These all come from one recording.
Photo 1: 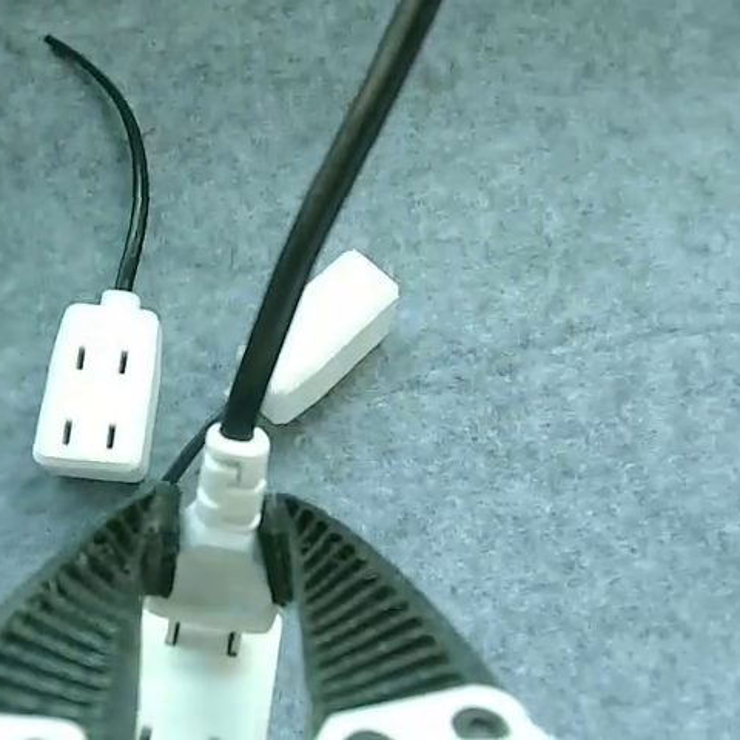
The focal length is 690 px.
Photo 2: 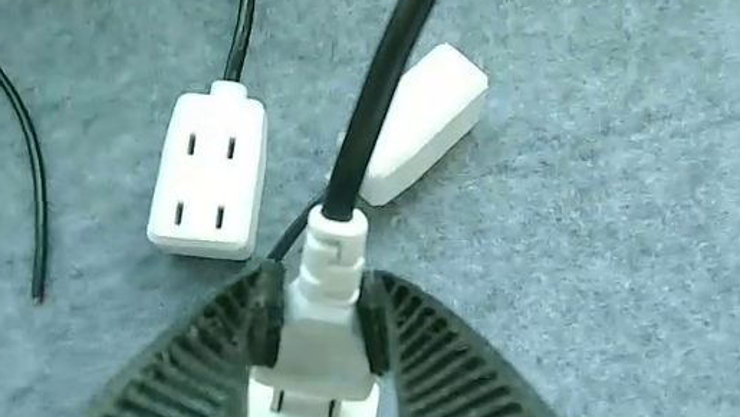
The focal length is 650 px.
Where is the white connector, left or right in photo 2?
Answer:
left
